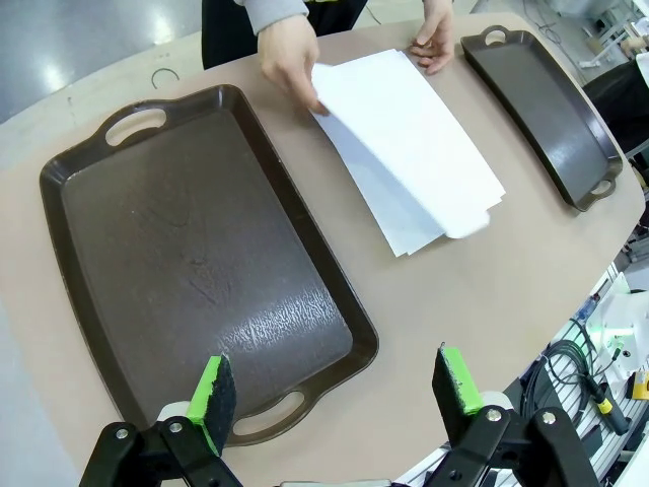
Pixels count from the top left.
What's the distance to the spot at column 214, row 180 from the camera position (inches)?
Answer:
Depth: 16.6 inches.
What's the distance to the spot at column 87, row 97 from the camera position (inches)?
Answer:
Depth: 52.1 inches.
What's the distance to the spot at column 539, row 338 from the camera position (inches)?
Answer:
Depth: 18.4 inches.
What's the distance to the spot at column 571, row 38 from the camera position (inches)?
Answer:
Depth: 92.5 inches.
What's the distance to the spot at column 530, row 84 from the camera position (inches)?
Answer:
Depth: 24.4 inches.
